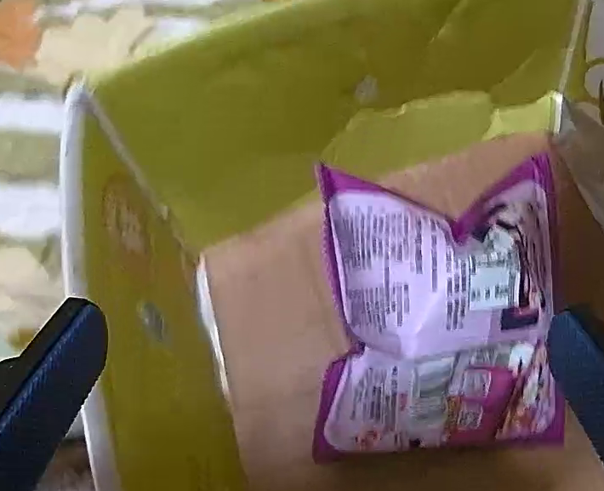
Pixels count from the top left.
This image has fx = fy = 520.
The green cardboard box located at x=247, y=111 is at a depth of 23.0 cm.
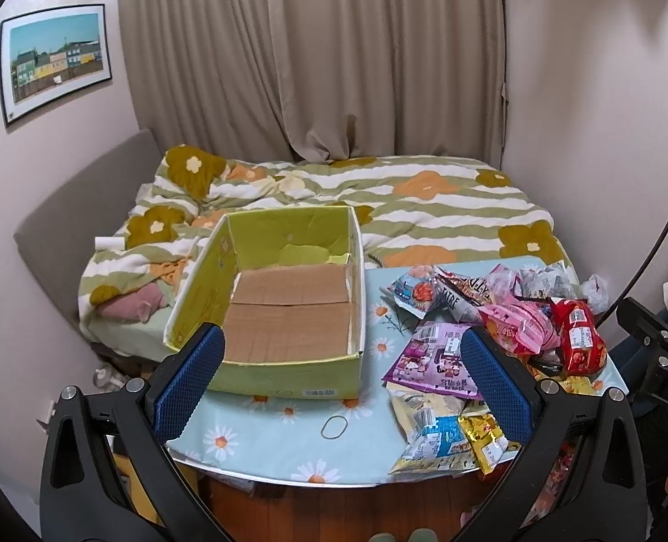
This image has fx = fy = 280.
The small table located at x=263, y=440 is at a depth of 32.6 cm.
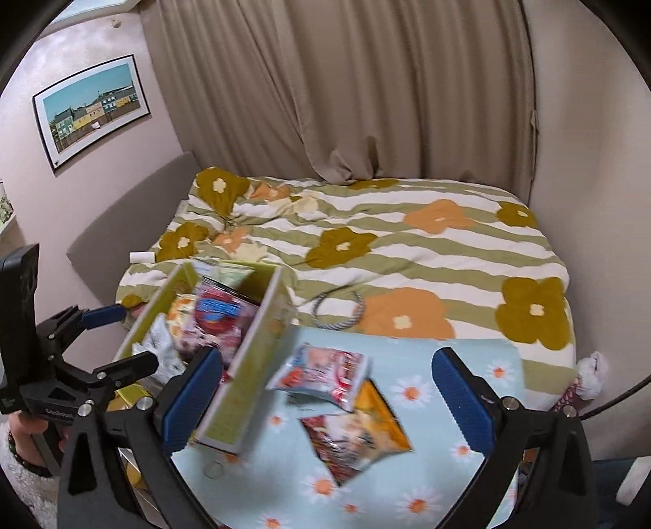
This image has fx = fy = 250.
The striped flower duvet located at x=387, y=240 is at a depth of 85.1 cm.
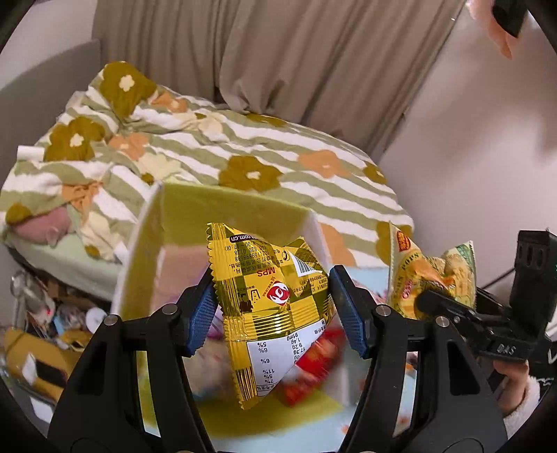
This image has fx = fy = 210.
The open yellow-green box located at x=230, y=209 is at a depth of 33.1 cm.
